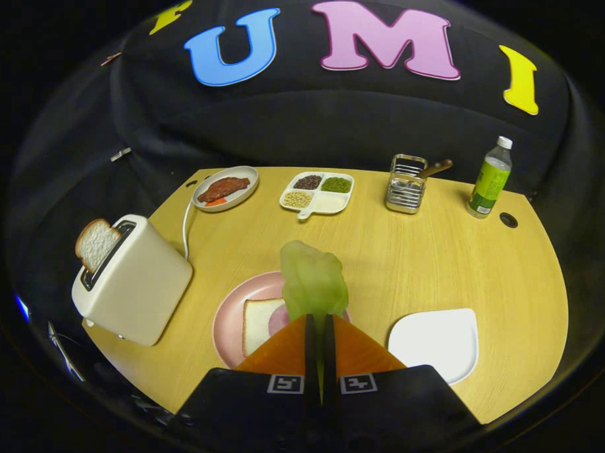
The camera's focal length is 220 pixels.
Is the surface at (436, 278) nearer than 4.7 inches to the camera or not? True or false?
=> False
Please determine how far apart the surface at (444, 150) and the surface at (483, 332) are. (in inches) Tell me briefly.
=> About 22 inches.
The surface at (444, 150) — depth in inches? Tell me briefly.
=> Estimated at 20 inches.
distance the surface at (396, 145) and the surface at (399, 311)
(in inches) Tell me briefly.
=> Roughly 20 inches.
Of the surface at (396, 145) and the surface at (483, 332), which lies nearer to the camera? Answer in a sentence.
=> The closer one is the surface at (483, 332).
distance camera the surface at (399, 311)
(in inches) Tell me briefly.
=> Roughly 11 inches from the viewpoint.
How far is the surface at (166, 262) located from the surface at (200, 325) in inches? Tell me briefly.
=> 5 inches
